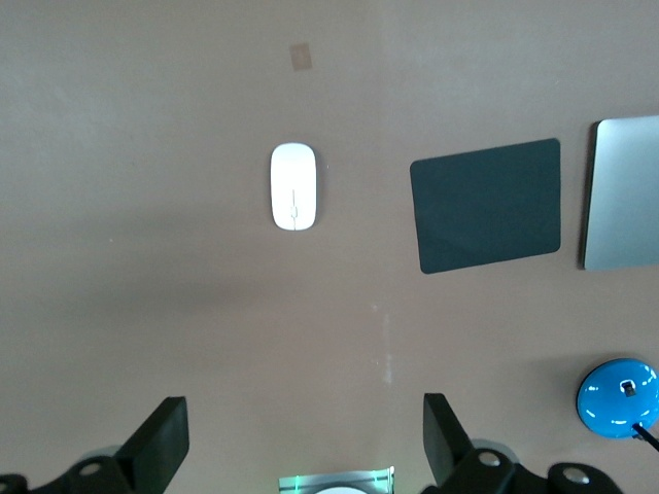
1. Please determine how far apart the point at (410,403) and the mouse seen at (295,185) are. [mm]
392mm
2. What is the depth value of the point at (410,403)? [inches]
It's roughly 25.1in from the lens.
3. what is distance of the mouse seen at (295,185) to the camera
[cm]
It's 51.1cm away.
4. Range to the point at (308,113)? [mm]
505mm or so.
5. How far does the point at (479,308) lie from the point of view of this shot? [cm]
I'd say 59.5cm.
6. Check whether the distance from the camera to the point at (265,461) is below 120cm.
Yes.
